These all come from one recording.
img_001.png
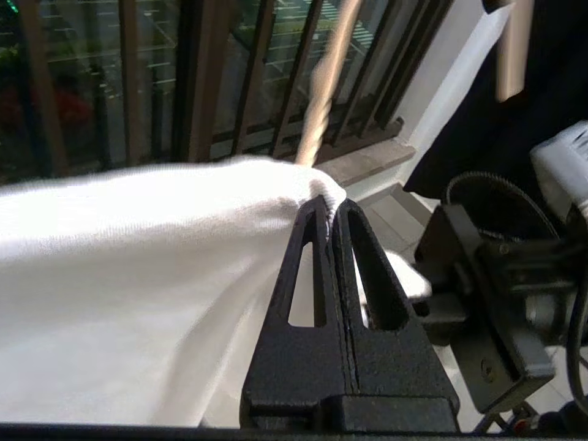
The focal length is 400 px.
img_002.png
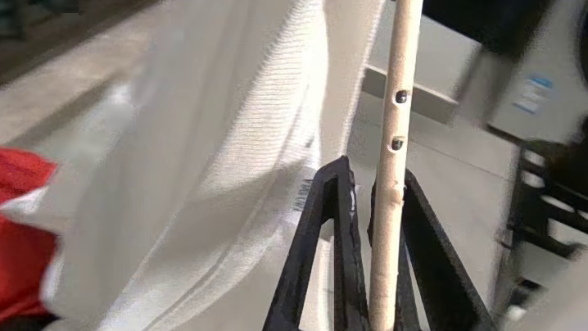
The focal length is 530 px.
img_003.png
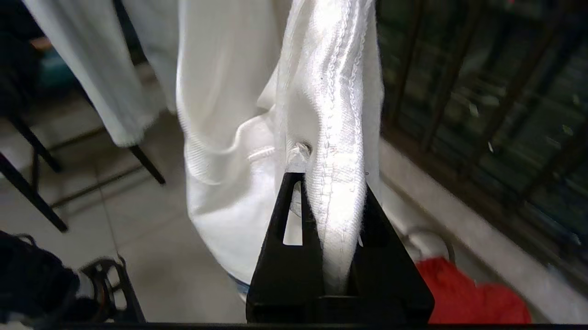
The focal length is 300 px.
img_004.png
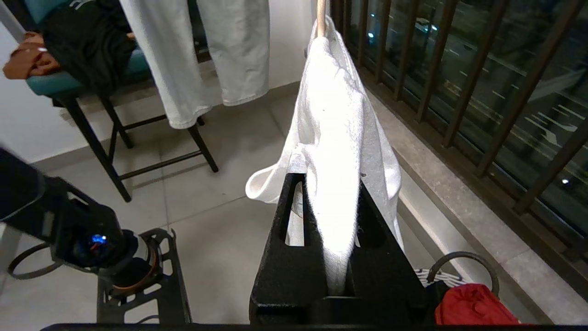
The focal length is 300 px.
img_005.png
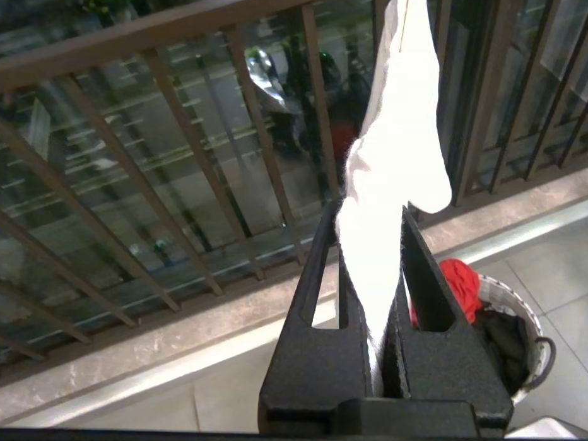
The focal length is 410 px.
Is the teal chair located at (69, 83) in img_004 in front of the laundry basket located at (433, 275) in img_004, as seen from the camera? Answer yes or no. No.
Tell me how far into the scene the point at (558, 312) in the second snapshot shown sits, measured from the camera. Looking through the camera, the point at (558, 312) in the second snapshot shown is about 38 cm away.
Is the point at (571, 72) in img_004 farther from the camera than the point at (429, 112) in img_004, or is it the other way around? Of the point at (571, 72) in img_004 and the point at (429, 112) in img_004, the one farther from the camera is the point at (429, 112) in img_004.
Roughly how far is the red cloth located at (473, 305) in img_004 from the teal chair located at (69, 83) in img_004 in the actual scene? In the real scene, the red cloth located at (473, 305) in img_004 and the teal chair located at (69, 83) in img_004 are separated by 122 cm, point to point.
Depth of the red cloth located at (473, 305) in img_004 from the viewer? The estimated depth of the red cloth located at (473, 305) in img_004 from the camera is 53 cm.
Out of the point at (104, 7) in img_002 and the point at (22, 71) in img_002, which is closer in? Looking at the point at (104, 7) in img_002 and the point at (22, 71) in img_002, what sits nearer the lens is the point at (22, 71) in img_002.
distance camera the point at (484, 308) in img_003 Relative to the camera, the point at (484, 308) in img_003 sits at a depth of 48 cm.
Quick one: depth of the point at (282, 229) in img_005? Along the camera's viewing axis, the point at (282, 229) in img_005 is 111 cm out.
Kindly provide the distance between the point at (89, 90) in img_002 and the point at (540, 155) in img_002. Measured point to point, the point at (89, 90) in img_002 and the point at (540, 155) in img_002 are 68 cm apart.
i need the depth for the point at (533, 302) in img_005 The distance from the camera to the point at (533, 302) in img_005 is 131 cm.
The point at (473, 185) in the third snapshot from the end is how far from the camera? The point at (473, 185) in the third snapshot from the end lies at roughly 71 cm from the camera.
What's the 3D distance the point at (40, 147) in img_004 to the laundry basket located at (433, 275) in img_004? Taking depth into account, the point at (40, 147) in img_004 and the laundry basket located at (433, 275) in img_004 are 169 cm apart.
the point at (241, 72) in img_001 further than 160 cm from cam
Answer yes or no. No.
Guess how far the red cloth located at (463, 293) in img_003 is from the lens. In camera coordinates, the red cloth located at (463, 293) in img_003 has a depth of 50 cm.
